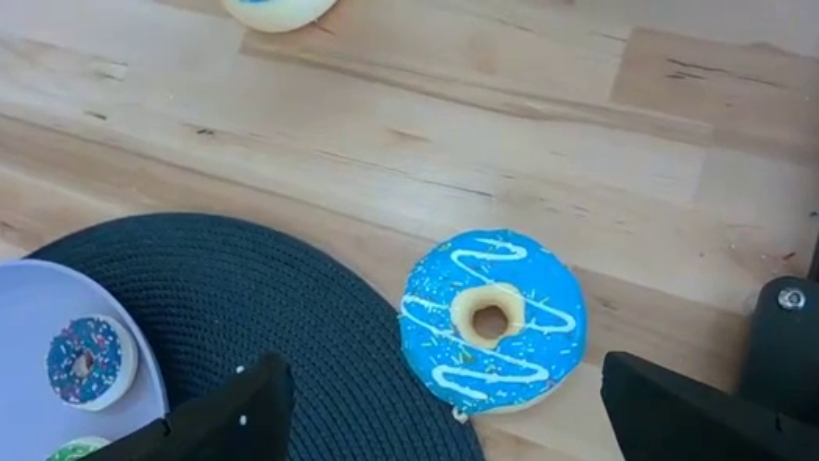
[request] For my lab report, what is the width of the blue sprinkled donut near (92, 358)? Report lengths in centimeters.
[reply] The width of the blue sprinkled donut near (92, 358) is 4.9 centimeters.
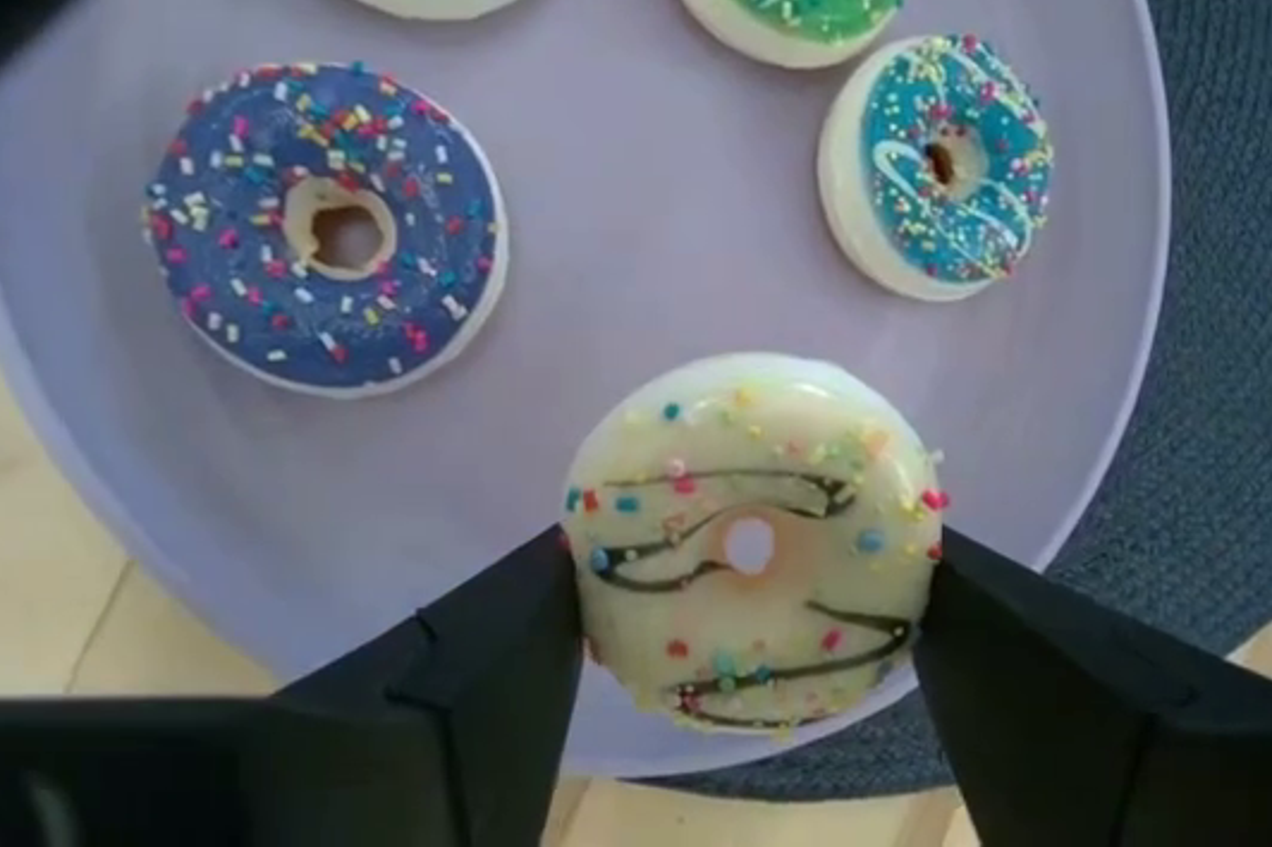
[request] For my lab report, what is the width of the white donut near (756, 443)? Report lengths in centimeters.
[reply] The width of the white donut near (756, 443) is 4.4 centimeters.
